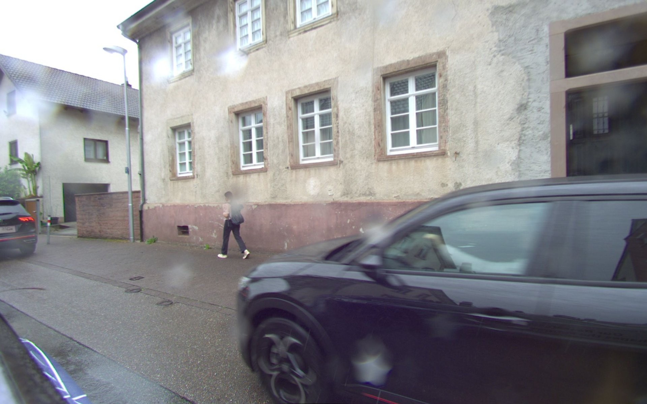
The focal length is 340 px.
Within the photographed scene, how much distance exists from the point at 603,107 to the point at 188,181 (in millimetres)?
9711

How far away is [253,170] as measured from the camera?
26.9ft

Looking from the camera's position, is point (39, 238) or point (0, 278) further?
point (39, 238)

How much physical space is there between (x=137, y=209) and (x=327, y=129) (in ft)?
25.2

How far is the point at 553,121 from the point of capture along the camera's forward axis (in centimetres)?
482

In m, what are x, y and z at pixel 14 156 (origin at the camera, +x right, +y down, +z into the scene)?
(-15.56, -2.20, 17.20)

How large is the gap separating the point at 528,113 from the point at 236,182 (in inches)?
251

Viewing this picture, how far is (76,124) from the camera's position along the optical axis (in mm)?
18894

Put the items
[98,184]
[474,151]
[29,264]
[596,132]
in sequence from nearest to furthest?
[474,151] → [596,132] → [29,264] → [98,184]

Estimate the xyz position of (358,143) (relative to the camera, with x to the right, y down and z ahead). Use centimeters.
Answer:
(78, -109, 659)

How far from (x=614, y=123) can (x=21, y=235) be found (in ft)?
43.8

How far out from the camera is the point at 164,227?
10.4 meters

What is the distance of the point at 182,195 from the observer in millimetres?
9970

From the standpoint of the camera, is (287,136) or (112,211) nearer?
(287,136)

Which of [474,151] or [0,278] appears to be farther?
[0,278]

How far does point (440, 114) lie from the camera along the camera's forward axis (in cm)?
591

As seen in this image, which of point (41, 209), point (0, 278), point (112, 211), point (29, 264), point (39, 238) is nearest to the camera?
point (0, 278)

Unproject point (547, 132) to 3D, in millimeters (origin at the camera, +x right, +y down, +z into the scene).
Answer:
(3298, -960, 4847)

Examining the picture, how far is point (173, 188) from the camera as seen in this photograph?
33.6ft

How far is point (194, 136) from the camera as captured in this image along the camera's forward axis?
953cm

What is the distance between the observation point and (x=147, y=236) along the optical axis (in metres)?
11.1

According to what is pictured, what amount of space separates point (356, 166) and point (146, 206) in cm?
782

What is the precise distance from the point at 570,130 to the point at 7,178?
2500cm
